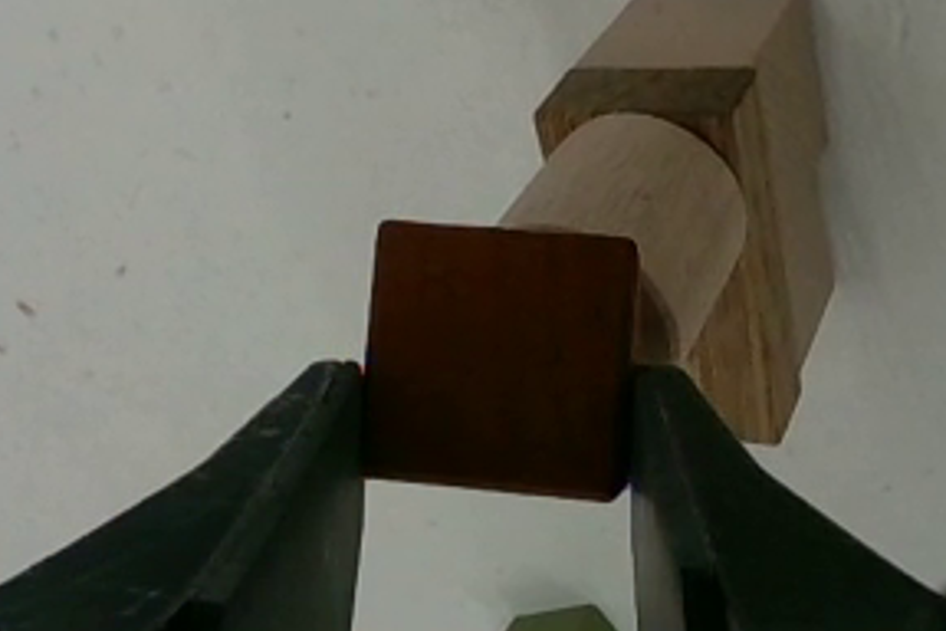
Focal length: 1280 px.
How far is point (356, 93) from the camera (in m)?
0.25
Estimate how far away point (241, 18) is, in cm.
25.2
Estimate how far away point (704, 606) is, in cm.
8.0
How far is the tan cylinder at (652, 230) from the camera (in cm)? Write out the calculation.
Real size ≈ 2.8 cm
Edge pixels: (562, 143), (717, 294)
Size in the image = sqrt((717 - 562)^2 + (294 - 143)^2) = 216 px
Distance = focal length * real size / size in the image = 1280 * 2.8 / 216 = 16.6 cm
